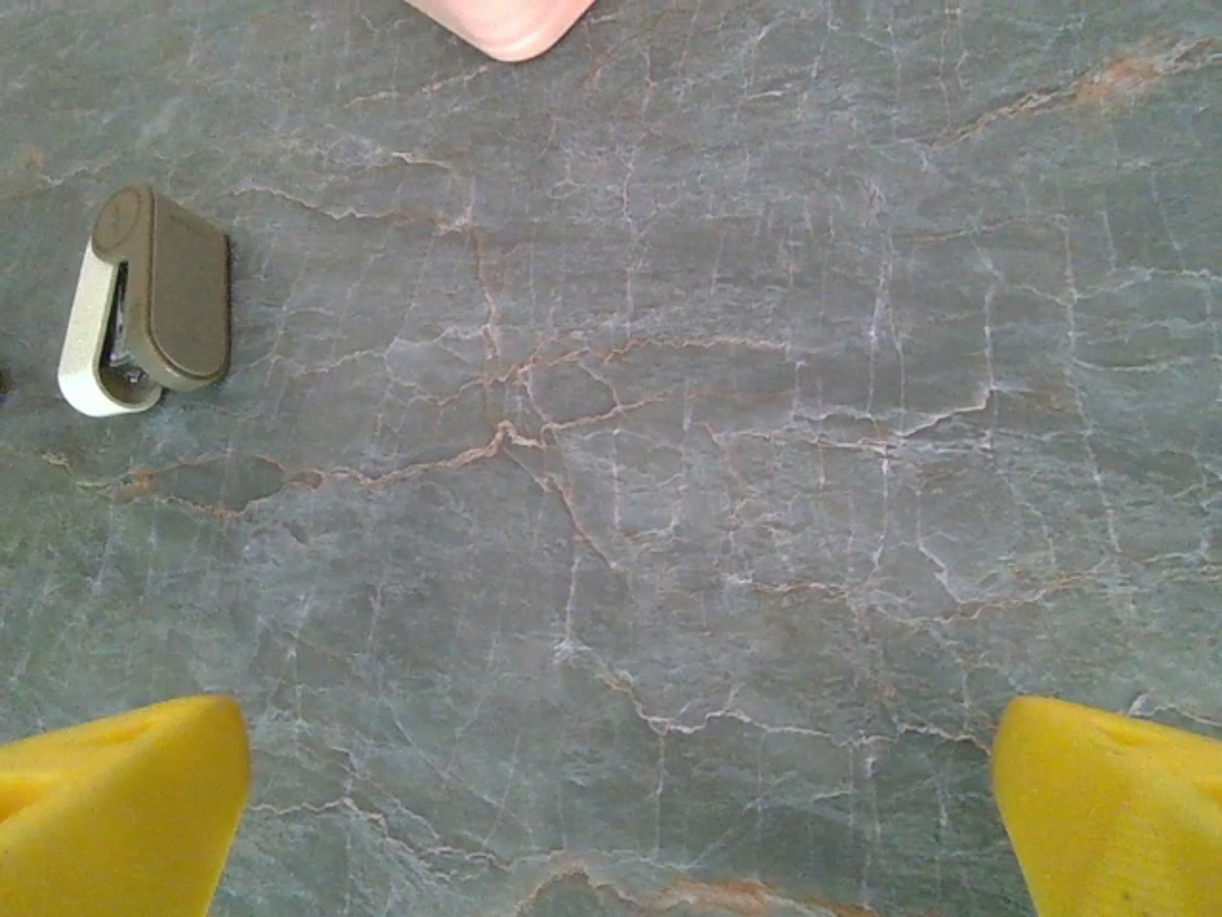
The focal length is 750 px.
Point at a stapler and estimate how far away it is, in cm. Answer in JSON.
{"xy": [144, 302], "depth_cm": 20.3}
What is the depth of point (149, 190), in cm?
21.7
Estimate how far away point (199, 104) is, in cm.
27.0
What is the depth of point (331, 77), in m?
0.25
